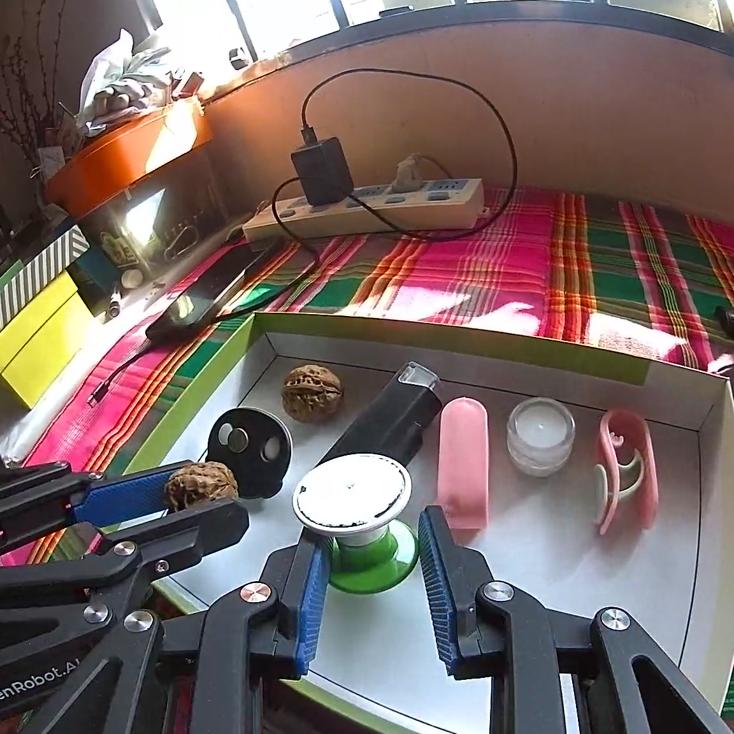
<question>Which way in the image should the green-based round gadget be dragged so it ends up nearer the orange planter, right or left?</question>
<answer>left</answer>
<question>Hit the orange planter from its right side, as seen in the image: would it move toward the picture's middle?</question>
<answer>no</answer>
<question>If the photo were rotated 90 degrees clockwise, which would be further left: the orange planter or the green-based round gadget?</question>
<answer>the green-based round gadget</answer>
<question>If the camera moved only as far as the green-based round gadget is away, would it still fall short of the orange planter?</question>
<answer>yes</answer>
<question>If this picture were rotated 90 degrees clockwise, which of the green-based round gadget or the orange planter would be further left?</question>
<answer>the green-based round gadget</answer>
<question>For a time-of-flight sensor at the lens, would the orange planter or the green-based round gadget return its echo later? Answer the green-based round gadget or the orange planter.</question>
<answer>the orange planter</answer>
